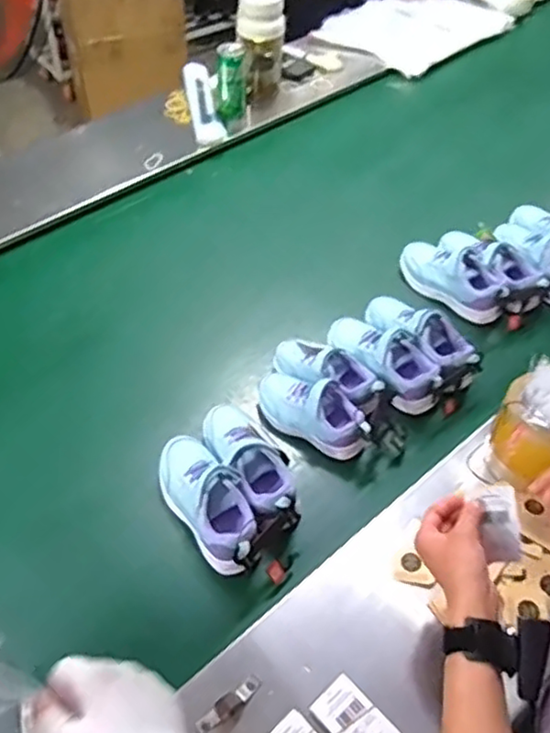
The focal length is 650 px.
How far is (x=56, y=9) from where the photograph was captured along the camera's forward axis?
7.577 ft

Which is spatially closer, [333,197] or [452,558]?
[452,558]

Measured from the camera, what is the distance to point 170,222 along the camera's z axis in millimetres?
1219

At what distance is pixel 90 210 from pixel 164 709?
0.940 metres

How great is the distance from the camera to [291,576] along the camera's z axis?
77.5 centimetres

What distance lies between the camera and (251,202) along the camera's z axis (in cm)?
128.4

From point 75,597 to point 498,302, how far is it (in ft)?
2.426

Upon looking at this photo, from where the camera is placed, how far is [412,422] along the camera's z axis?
0.937 metres

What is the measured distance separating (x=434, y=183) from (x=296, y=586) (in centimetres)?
90.2

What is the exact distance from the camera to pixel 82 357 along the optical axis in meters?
1.029

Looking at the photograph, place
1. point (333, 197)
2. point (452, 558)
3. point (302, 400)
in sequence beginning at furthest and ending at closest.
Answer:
point (333, 197)
point (302, 400)
point (452, 558)

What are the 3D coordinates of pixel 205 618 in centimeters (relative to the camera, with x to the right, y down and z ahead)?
(-8.1, 29.5, 76.2)

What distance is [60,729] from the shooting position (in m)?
0.448

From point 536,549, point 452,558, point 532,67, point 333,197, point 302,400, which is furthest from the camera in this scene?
point 532,67

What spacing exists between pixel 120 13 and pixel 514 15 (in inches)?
50.98

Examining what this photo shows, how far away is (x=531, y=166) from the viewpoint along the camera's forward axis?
52.64 inches

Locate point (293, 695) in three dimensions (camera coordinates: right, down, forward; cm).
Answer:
(1.9, 33.6, 67.0)

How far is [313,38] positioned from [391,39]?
0.187m

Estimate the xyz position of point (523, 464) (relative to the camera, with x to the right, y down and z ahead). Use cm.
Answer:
(29.6, 11.8, 79.8)

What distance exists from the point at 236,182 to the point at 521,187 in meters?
0.561

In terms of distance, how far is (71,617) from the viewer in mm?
780

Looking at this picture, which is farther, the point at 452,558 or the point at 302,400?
the point at 302,400

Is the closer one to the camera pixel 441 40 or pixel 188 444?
pixel 188 444
